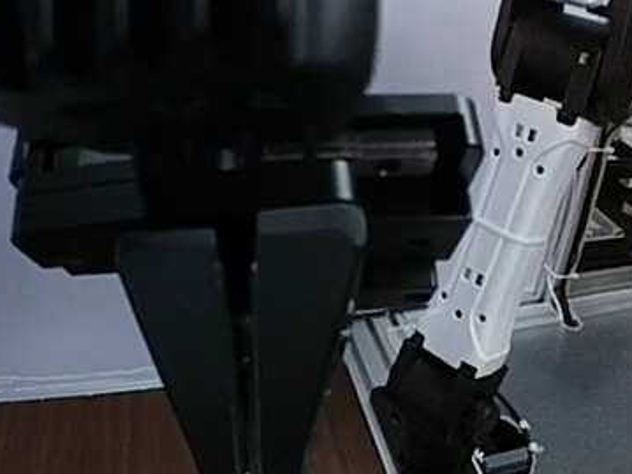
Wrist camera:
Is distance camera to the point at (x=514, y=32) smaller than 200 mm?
no
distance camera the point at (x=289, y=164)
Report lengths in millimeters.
111 mm
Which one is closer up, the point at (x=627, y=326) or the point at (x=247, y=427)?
the point at (x=247, y=427)
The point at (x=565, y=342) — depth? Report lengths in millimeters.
665 mm
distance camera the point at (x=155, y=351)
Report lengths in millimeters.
105 mm
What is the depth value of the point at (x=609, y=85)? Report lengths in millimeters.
327 mm
